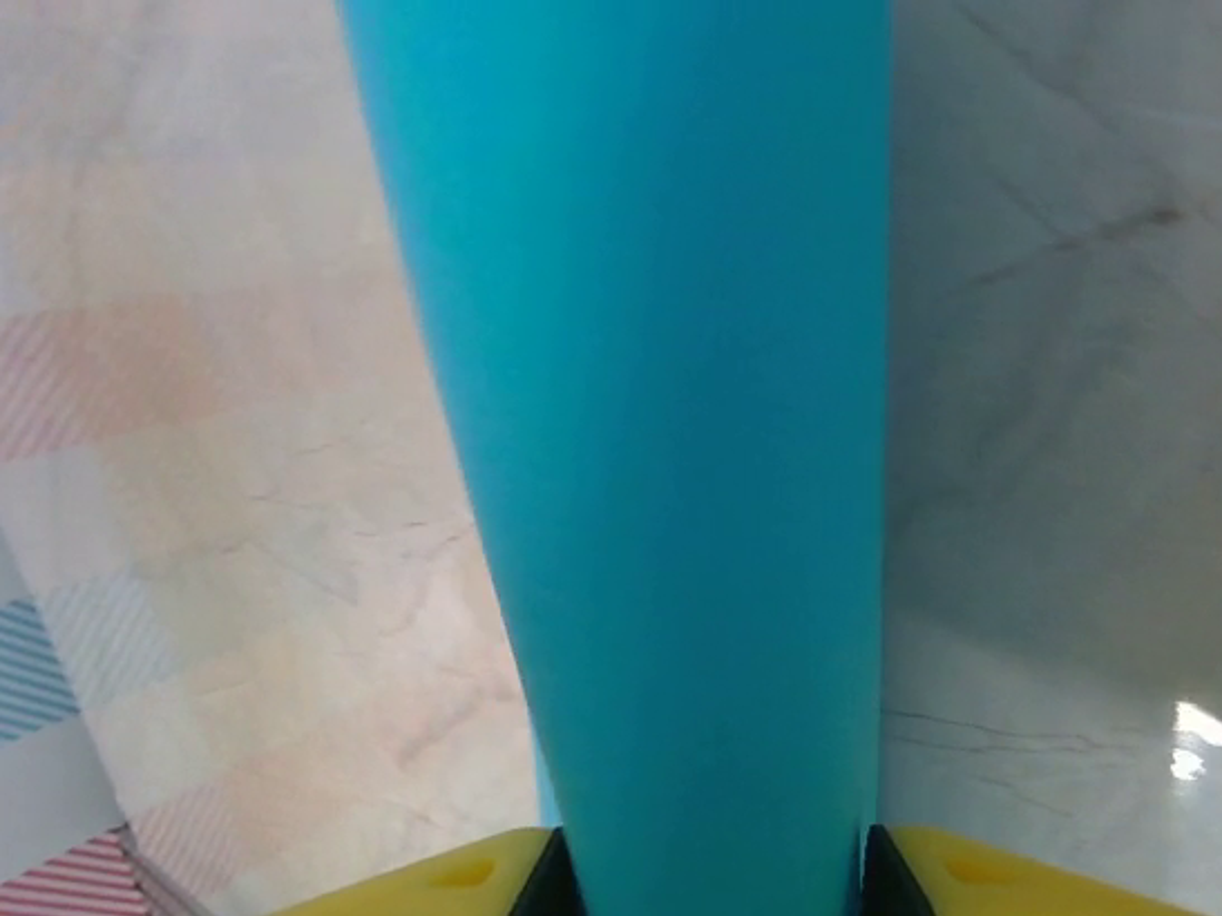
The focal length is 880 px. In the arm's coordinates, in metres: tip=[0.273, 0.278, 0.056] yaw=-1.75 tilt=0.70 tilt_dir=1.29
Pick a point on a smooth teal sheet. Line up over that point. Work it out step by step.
Smooth teal sheet: at (637, 188)
Spot straight below the gripper: (718, 870)
Error right in the image ≈ 0.002 m
Error up in the image ≈ 0.067 m
Image right, in the arm's axes = (cos(yaw), sin(yaw)) = (cos(-1.75), sin(-1.75)) = (-0.178, -0.984)
Image up, in the arm's axes = (-sin(yaw), cos(yaw)) = (0.984, -0.178)
Move = error right × image right + error up × image up = 0.002 × (-0.178, -0.984) + 0.067 × (0.984, -0.178) = (0.066, -0.014) m
New position = tip + move = (0.273, 0.278) + (0.066, -0.014) = (0.339, 0.264) m
Distance to move = √(0.066² + (-0.014)²) = 0.067 m
Lined up to begin with (within 0.02 m)? 0.067 ≥ 0.02, so no
